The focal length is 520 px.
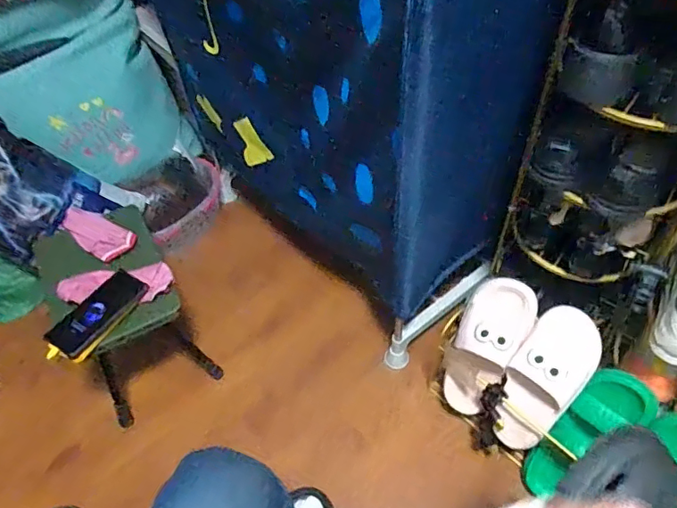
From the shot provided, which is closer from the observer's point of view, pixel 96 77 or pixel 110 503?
pixel 110 503

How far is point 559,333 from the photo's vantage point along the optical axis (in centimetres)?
80.0

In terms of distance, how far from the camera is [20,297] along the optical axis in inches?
45.18

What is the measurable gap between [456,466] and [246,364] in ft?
1.504

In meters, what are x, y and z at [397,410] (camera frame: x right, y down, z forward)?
(0.115, 0.305, 0.998)

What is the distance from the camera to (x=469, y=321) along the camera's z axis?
0.852m

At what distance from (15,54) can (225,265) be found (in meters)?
0.562

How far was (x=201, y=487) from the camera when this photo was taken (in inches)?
18.42

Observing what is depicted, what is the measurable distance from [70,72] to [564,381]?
111.2 centimetres

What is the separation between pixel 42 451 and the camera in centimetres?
98.8

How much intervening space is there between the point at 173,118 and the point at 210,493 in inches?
42.59

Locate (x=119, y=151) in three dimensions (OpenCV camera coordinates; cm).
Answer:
(-50.2, -23.6, 122.5)

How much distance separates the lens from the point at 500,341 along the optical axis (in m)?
0.820

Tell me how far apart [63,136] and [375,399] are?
2.755ft

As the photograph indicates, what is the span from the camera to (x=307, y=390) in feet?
3.424

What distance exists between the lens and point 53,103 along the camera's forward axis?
1066 millimetres

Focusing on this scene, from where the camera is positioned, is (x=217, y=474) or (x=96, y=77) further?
(x=96, y=77)

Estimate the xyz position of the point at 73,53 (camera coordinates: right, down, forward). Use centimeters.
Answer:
(-52.8, -39.9, 107.2)

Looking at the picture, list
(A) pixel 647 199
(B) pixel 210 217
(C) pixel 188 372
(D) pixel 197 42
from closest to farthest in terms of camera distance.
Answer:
(A) pixel 647 199
(D) pixel 197 42
(C) pixel 188 372
(B) pixel 210 217

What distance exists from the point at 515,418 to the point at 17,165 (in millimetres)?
999

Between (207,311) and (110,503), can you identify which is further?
(207,311)

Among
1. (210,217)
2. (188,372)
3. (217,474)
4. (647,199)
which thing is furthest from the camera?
(210,217)

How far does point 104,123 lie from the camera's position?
3.837 ft
